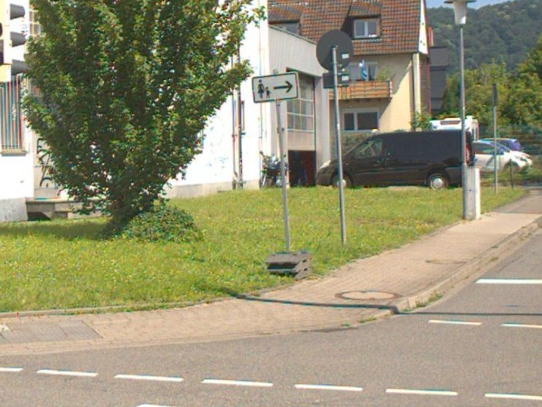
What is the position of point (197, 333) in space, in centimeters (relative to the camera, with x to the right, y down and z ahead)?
(-71, 120, 1240)

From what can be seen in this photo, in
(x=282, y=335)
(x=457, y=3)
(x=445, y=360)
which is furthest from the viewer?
(x=457, y=3)

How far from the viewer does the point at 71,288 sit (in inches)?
547

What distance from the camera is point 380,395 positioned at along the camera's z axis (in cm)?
947

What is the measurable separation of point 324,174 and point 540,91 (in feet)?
128

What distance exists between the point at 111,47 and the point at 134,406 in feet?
34.5

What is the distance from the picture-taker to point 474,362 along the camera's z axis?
10.9 meters

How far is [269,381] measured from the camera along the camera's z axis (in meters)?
9.96

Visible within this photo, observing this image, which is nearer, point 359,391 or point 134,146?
point 359,391

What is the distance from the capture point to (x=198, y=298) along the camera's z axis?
1406 cm

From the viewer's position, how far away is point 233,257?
678 inches

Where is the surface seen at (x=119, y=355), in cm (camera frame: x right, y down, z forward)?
(-132, 126, 1110)

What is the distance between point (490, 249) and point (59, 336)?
10.4 meters

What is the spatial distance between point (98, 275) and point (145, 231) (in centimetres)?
420

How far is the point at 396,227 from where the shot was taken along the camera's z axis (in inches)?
905

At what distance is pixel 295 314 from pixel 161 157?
20.5 ft

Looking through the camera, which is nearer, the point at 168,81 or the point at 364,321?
the point at 364,321

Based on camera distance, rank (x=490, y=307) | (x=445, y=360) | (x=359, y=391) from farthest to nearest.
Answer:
(x=490, y=307) → (x=445, y=360) → (x=359, y=391)

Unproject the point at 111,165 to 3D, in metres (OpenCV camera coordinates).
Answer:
(-2.40, -0.53, 19.18)

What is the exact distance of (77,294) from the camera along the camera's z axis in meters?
13.7

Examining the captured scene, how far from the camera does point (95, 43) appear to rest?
18834mm

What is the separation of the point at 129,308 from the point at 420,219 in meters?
13.1
